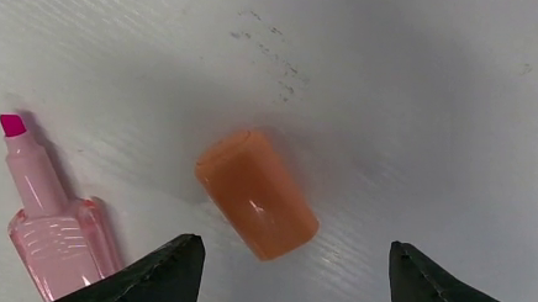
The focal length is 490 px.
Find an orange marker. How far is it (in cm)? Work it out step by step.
Pixel: (242, 173)
Endpoints: (220, 140), (293, 249)
Apparent size = √((293 - 220)² + (249 - 140)²) = 131 px
Actual size ≈ 4.1 cm
Distance = focal length · actual size / apparent size = 490 · 4.1 / 131 = 15.3 cm
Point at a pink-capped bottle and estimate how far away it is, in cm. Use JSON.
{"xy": [61, 237], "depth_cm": 15.0}
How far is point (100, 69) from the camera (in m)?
0.137
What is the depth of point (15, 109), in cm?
13.9
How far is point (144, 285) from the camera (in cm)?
10.3
